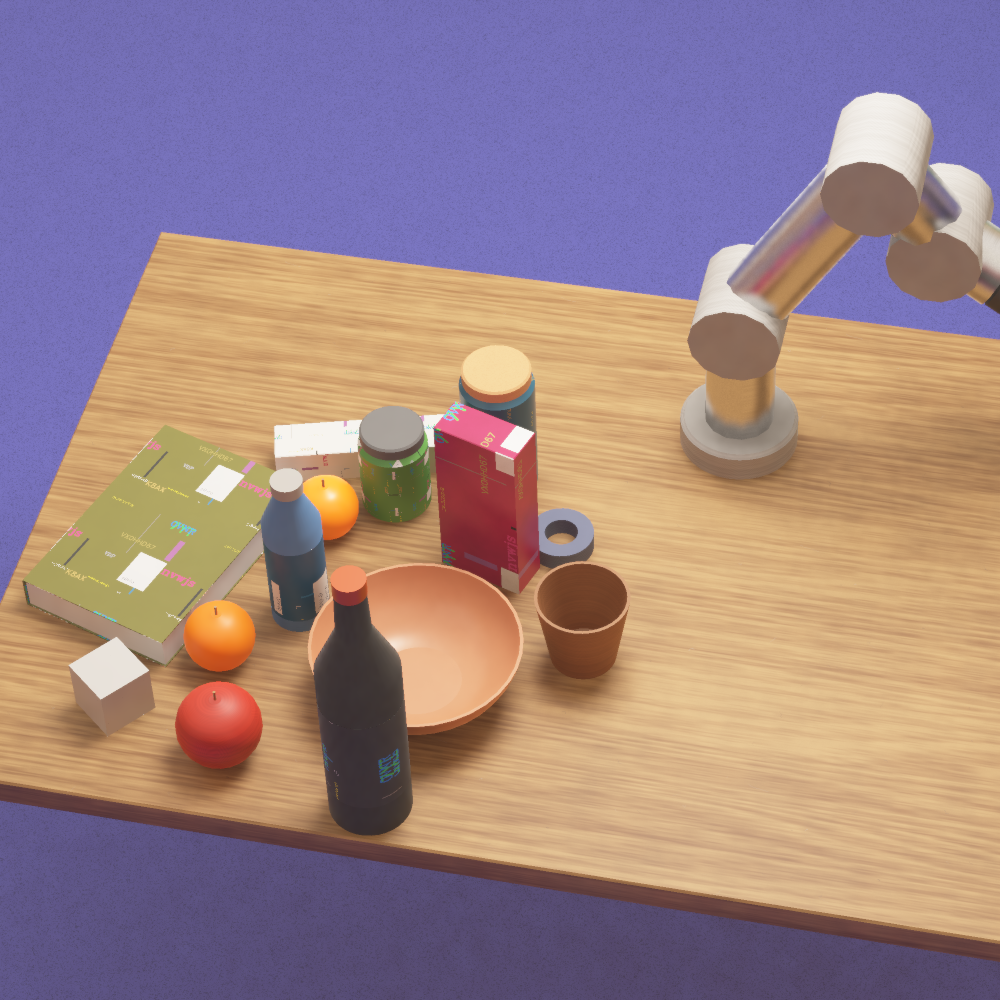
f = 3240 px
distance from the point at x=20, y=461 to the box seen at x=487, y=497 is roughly 1.21 metres
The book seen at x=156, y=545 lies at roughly 3.09 metres from the camera.
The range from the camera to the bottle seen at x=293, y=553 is 2.97 metres.
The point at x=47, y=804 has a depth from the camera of 2.95 metres.
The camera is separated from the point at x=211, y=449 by 3.17 metres.
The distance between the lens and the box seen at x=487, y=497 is 3.00 metres.
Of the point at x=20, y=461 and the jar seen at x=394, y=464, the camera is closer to the jar seen at x=394, y=464.
